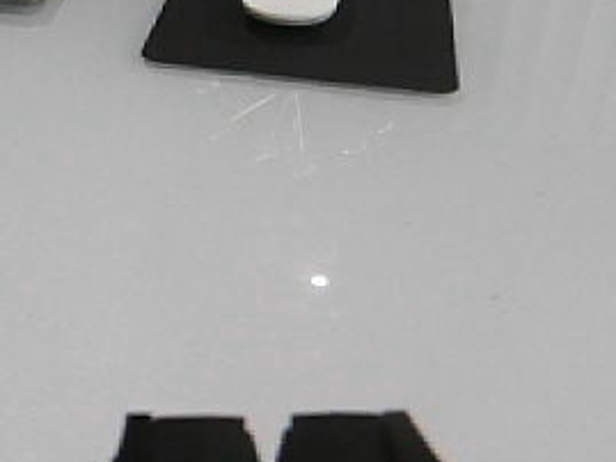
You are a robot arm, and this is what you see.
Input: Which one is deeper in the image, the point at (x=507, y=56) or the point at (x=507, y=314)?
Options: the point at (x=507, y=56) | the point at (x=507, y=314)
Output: the point at (x=507, y=56)
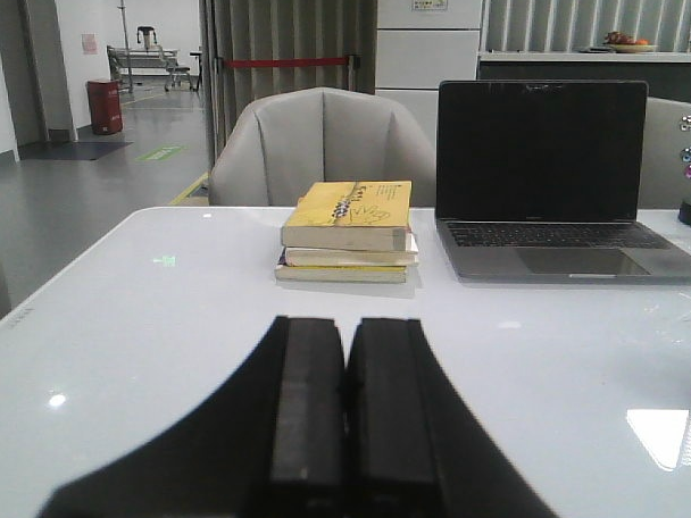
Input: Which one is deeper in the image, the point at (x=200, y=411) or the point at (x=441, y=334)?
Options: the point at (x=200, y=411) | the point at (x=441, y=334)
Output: the point at (x=441, y=334)
